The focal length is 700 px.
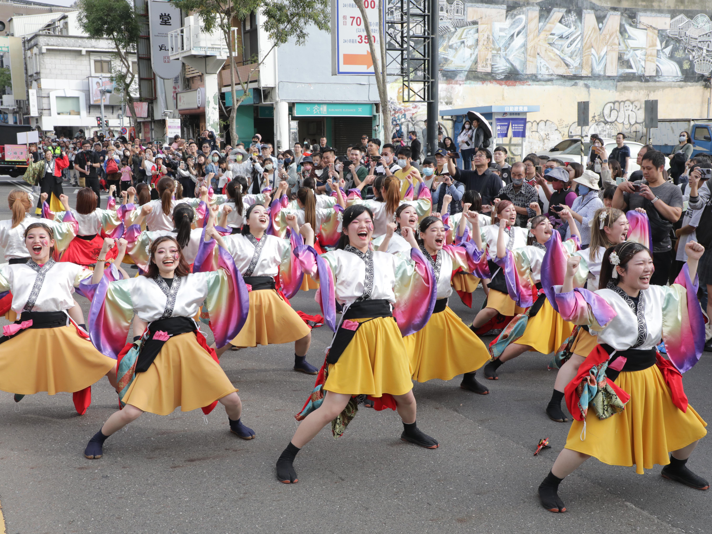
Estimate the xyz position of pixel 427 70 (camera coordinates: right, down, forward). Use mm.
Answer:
(1888, -5170, 18453)

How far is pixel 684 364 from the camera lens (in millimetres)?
3906

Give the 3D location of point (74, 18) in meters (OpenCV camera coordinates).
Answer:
(-24.33, -21.52, 60.07)

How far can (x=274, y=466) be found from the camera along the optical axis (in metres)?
4.26

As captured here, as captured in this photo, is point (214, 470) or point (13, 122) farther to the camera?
point (13, 122)

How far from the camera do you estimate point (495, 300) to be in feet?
21.2

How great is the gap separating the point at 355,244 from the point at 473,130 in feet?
33.2

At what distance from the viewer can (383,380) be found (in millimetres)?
4105

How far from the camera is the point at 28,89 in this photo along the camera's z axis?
61.1m

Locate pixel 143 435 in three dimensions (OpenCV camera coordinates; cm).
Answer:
(-145, 115, 474)

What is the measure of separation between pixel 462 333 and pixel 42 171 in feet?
50.3

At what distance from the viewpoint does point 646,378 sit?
3668mm

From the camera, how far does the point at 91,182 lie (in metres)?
20.2

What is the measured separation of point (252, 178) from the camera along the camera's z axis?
14.1m

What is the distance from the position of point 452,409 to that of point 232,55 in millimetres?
17340

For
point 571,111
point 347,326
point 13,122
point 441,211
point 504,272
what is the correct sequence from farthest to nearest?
1. point 13,122
2. point 571,111
3. point 441,211
4. point 504,272
5. point 347,326

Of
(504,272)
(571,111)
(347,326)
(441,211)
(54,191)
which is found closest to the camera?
(347,326)

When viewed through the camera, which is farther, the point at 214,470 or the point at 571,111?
the point at 571,111

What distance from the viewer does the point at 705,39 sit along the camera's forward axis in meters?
31.8

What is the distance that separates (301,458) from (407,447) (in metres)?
0.70

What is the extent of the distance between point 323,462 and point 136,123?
35.7m

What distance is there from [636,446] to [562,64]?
93.3ft

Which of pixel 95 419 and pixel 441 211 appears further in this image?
pixel 441 211
